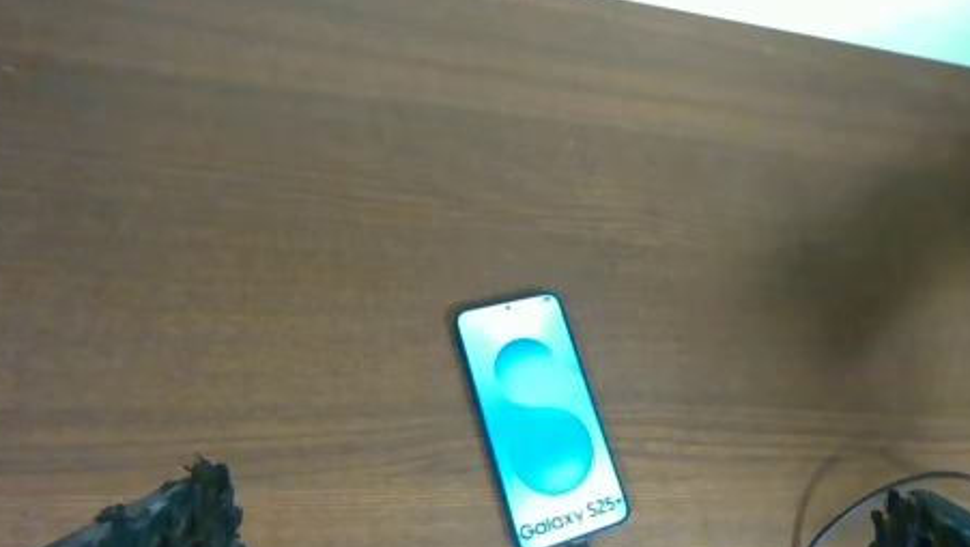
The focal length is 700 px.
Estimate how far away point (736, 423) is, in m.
0.498
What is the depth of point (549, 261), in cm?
50.7
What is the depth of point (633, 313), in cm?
51.0
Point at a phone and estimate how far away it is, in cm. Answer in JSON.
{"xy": [534, 399], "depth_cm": 45.4}
